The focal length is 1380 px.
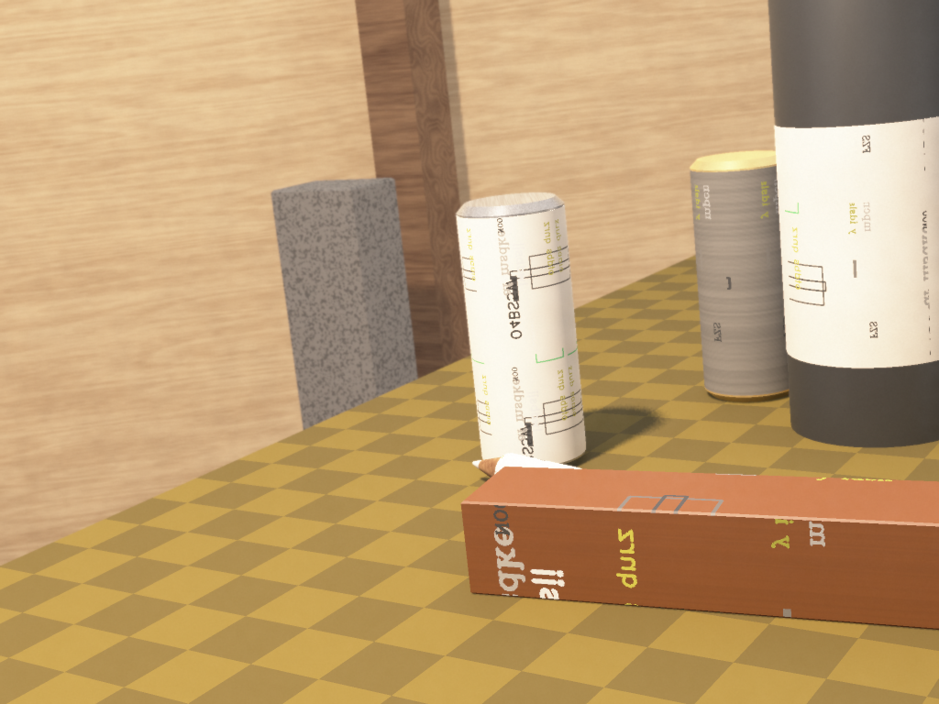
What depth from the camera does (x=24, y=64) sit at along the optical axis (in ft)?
9.888

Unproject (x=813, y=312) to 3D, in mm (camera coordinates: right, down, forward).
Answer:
(167, -19, 669)

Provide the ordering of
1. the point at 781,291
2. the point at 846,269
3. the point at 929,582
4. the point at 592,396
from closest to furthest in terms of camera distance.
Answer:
the point at 929,582
the point at 846,269
the point at 781,291
the point at 592,396

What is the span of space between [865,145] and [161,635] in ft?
1.239

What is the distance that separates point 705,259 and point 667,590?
28.9 cm

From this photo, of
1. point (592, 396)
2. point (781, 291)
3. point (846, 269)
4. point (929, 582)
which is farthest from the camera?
point (592, 396)

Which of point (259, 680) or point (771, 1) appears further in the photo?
point (771, 1)

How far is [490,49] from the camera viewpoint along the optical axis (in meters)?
3.124

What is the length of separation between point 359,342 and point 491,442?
1.704 m

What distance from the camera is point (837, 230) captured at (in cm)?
64.9

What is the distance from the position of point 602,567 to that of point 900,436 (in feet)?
0.715

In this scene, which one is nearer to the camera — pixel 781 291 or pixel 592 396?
pixel 781 291

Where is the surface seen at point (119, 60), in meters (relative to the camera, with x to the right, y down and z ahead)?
(-0.770, -0.643, 3.035)

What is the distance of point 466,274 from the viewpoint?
67.2 cm

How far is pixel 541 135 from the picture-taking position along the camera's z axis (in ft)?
10.429

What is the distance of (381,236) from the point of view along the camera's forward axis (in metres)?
2.378

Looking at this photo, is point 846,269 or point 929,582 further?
point 846,269

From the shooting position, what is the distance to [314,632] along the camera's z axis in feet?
1.723

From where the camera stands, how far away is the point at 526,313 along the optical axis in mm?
659

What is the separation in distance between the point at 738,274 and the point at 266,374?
255.4 centimetres

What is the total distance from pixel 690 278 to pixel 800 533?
2.195 feet

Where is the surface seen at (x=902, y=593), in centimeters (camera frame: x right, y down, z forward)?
(14.9, 8.3, 47.4)

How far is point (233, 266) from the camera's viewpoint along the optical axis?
3160mm
